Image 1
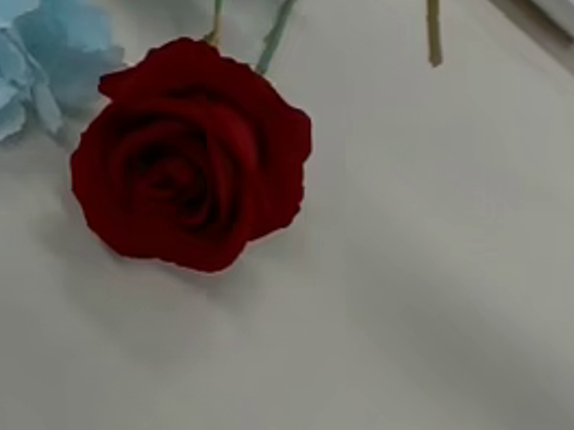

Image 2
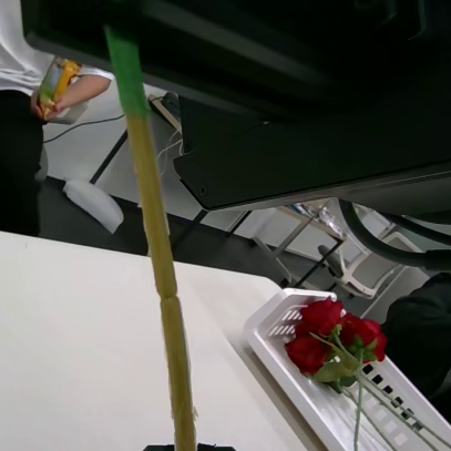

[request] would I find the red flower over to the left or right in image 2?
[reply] Right
